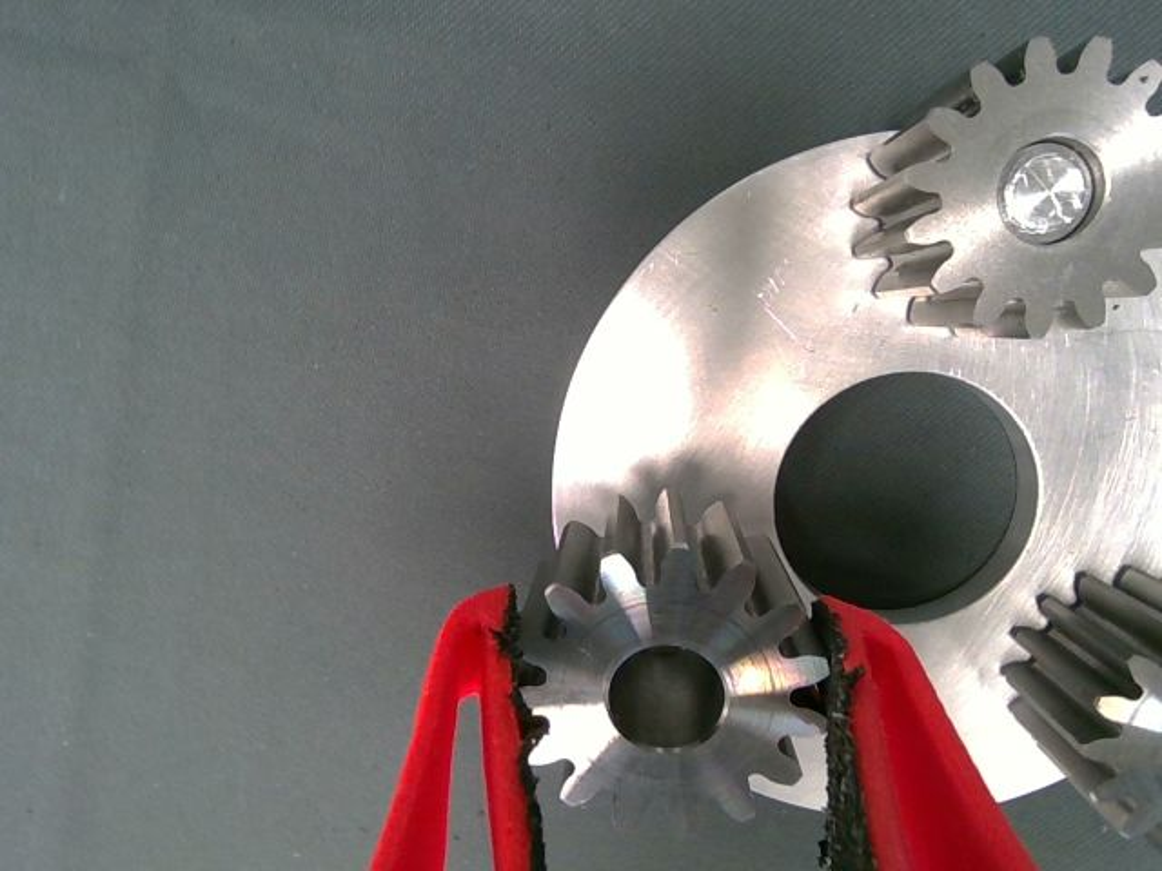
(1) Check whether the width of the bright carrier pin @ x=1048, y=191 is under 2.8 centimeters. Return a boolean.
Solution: true
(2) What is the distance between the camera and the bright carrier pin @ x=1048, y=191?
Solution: 4.0 inches
